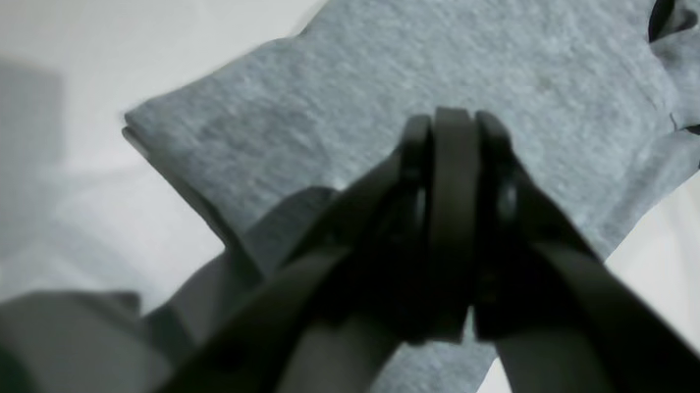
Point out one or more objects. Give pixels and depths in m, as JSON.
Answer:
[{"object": "shirt", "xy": [492, 32], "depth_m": 0.257}]

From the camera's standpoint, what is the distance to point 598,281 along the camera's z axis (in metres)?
0.071

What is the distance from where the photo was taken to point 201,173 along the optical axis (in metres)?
0.217

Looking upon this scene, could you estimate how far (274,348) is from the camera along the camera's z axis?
0.219ft

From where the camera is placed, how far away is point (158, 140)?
215mm

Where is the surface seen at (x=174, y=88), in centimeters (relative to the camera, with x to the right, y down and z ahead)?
(-6.6, -4.2, 22.0)

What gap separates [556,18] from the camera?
0.886 ft

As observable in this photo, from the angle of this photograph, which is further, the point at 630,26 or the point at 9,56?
the point at 630,26

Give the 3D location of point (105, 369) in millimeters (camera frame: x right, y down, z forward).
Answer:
(-82, 60, 200)

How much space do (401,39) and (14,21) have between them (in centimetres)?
14.3

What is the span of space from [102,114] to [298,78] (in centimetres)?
7.3

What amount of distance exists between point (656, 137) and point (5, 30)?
31.6cm

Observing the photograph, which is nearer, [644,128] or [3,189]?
[3,189]

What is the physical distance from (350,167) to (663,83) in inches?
8.14

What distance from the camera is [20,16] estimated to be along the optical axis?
0.206m

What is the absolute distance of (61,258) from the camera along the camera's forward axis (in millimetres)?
201

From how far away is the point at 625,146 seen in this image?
0.928 feet

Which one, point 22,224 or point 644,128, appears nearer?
point 22,224
